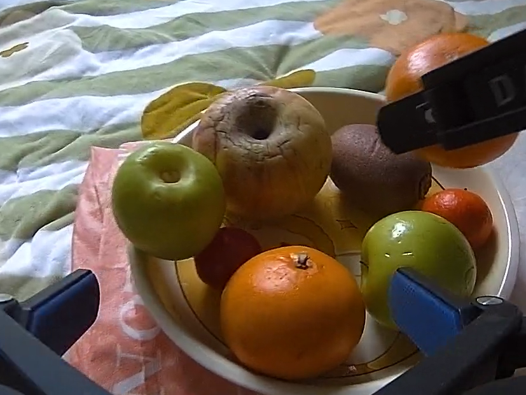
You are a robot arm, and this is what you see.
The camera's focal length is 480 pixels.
Q: Which direction, left or right, would a camera pan that heads away from the green apple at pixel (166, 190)?
A: right
Q: Turn this picture upside down. Is the tangerine at pixel (293, 308) then on the left or right of the green apple?
A: left
Q: Once the photo is flipped top to bottom, which side of the frame holds the bowl at pixel (180, 311), right or left?
A: left
